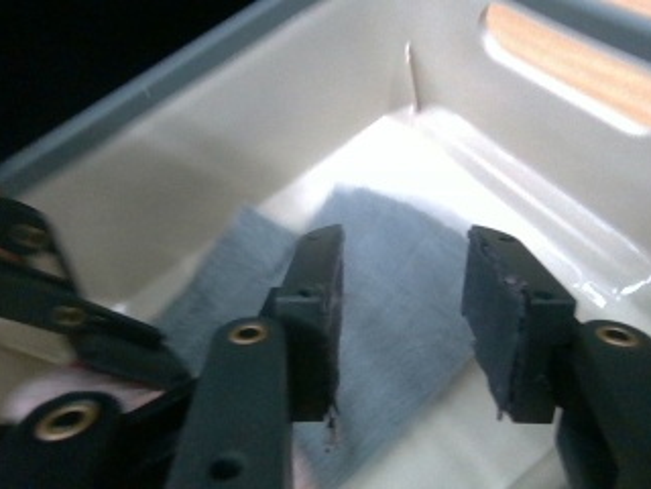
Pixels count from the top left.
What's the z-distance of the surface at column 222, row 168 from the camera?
21.3 cm.
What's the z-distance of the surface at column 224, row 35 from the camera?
18.2 cm.
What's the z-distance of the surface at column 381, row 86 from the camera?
23.2 cm.
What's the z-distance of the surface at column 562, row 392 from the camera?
6.9 cm.
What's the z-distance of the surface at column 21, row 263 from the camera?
11.5 cm.
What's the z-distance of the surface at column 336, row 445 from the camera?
16.6 cm.
